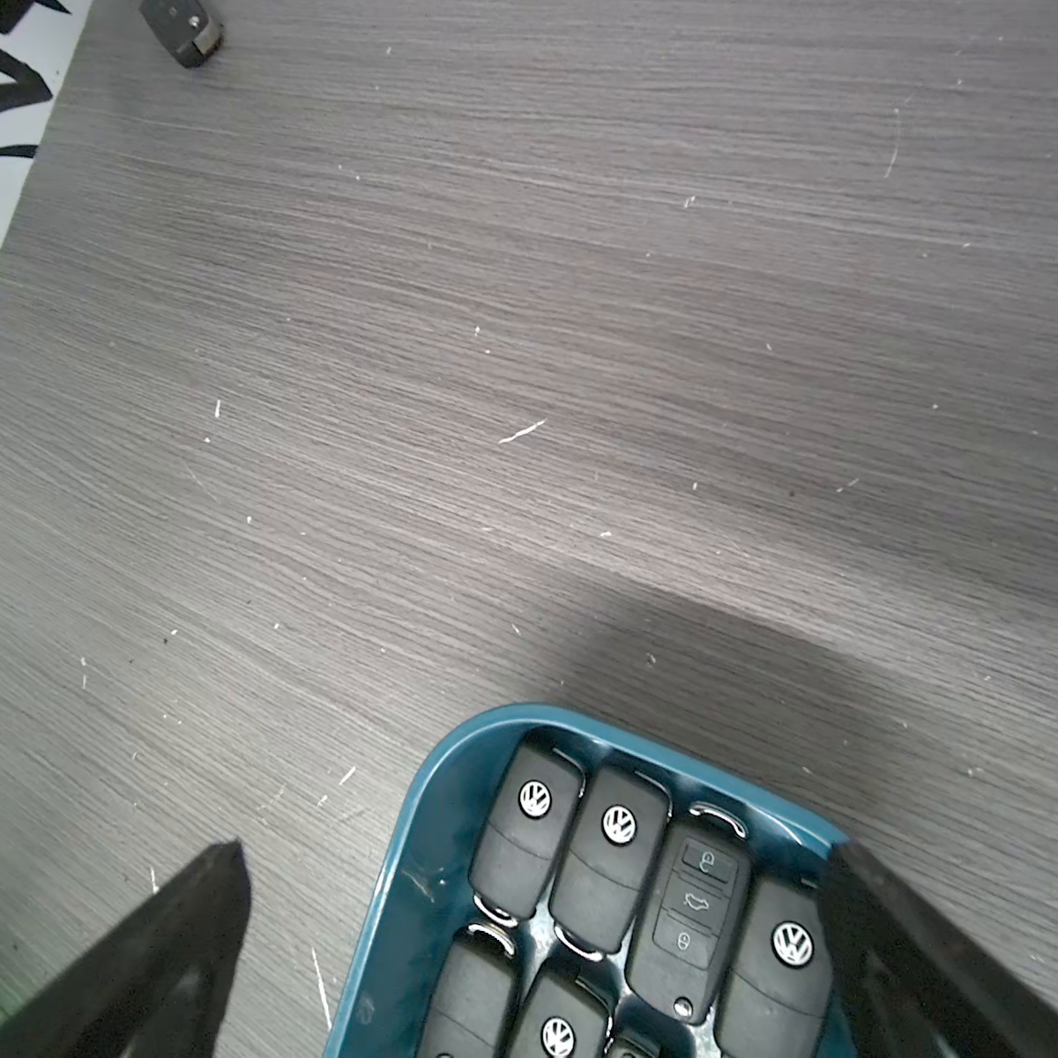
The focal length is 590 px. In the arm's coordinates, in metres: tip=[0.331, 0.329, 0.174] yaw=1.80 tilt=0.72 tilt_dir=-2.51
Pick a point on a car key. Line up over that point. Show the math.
Car key: at (626, 806)
Spot straight below the gripper: (655, 770)
Offset right in the picture ~ -0.018 m
Offset up in the picture ~ -0.018 m
Picture right, in the arm's axes = (cos(yaw), sin(yaw)) = (cos(1.80), sin(1.80)) = (-0.227, 0.974)
Picture up, in the arm's axes = (-sin(yaw), cos(yaw)) = (-0.974, -0.227)
Move = offset right * picture right + offset up * picture up = -0.018 * (-0.227, 0.974) + (-0.018) * (-0.974, -0.227) = (0.022, -0.013) m
Goal = tip + move = (0.331, 0.329) + (0.022, -0.013) = (0.353, 0.316) m
Distance to move = sqrt(0.022**2 + (-0.013)**2) = 0.026 m
Lined up already (within 0.02 m)? 0.026 >= 0.02, so no
